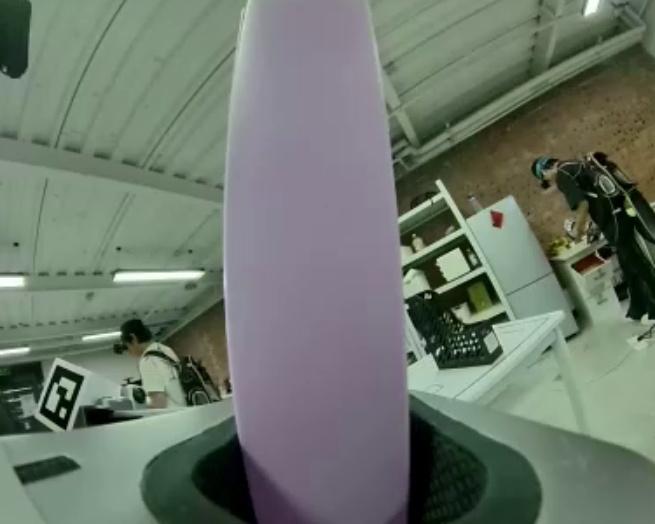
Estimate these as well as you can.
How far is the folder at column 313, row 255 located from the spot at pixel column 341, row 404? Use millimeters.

43

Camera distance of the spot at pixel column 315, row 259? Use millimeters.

72

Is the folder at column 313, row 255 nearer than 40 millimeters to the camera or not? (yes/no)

no

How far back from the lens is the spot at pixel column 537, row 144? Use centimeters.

263.8

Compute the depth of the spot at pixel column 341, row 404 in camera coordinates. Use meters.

0.069

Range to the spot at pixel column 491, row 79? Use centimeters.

262.6

